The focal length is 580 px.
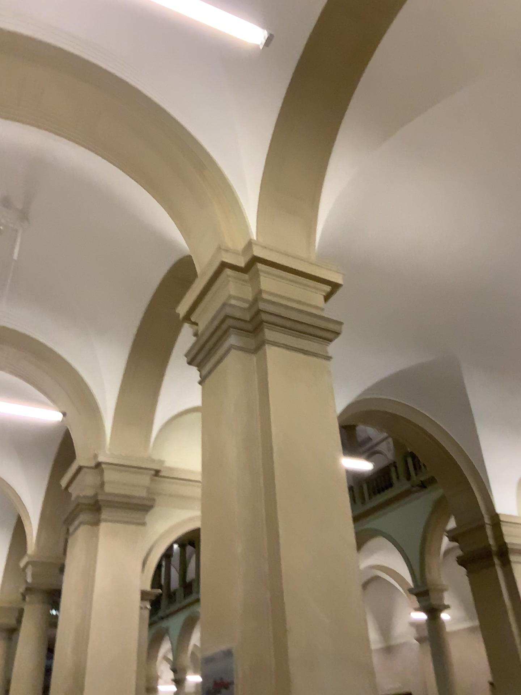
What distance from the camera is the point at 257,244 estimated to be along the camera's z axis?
4.64 metres

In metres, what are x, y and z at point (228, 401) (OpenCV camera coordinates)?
(-0.22, 0.37, 3.84)

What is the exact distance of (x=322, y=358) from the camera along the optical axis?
416 cm

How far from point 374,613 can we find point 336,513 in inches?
23.1

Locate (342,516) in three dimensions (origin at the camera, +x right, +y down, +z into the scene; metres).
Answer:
(0.48, 1.01, 3.46)

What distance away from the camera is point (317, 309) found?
440 centimetres

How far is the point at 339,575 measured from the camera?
327cm

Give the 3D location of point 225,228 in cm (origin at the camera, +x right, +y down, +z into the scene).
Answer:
(-30, -97, 479)

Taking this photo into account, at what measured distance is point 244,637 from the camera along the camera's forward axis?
3049mm

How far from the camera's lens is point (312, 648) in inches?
119

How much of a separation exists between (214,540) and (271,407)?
2.89 feet

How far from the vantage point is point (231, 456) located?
141 inches

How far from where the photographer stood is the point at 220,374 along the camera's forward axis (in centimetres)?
404

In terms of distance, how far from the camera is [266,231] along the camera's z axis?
4.69m
